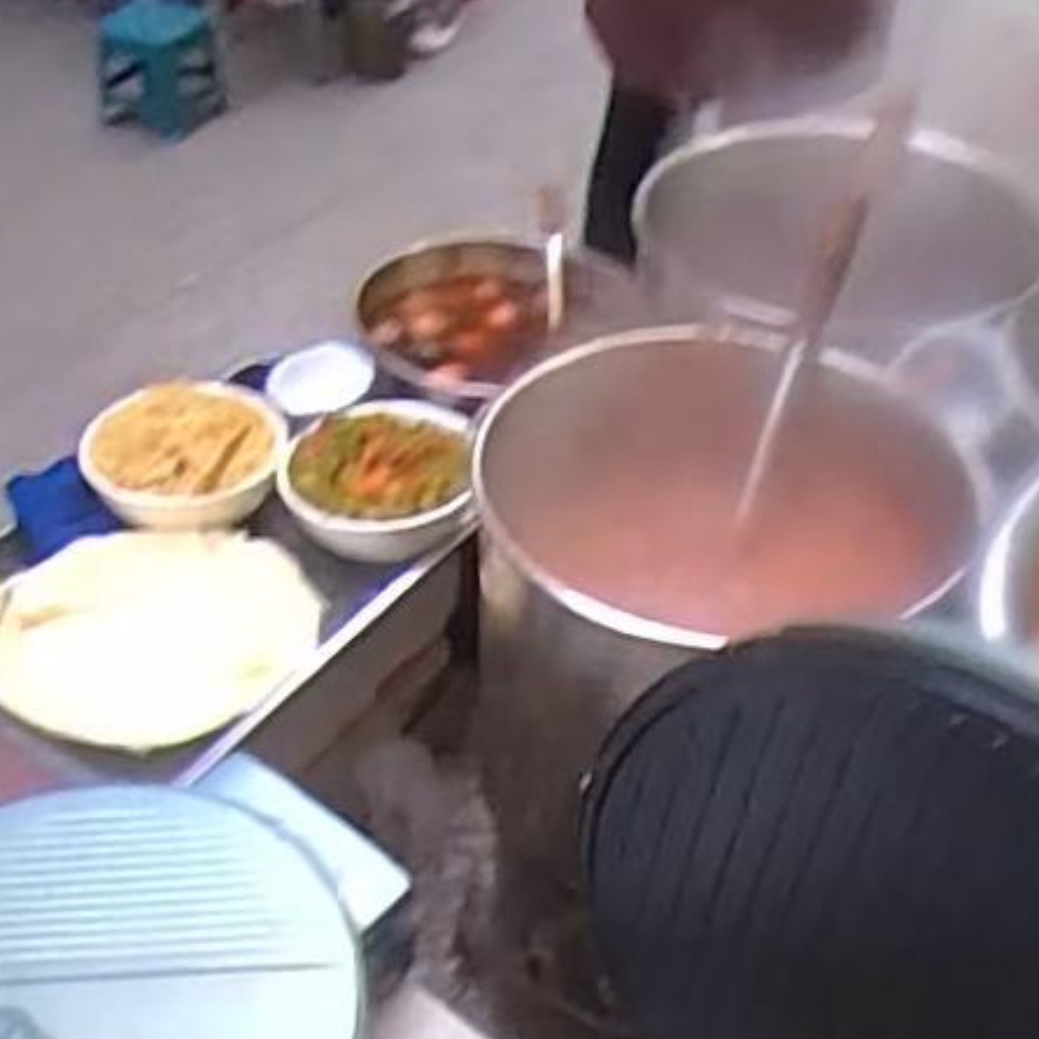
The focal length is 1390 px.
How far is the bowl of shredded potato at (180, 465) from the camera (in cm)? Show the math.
Edge pixels: (76, 449), (284, 449)
True size ≈ 20.5 cm
Size in pixels = 284 − 76 = 208 px
Depth = focal length × true size ÷ size in pixels = 1390 × 20.5 ÷ 208 = 137.0 cm
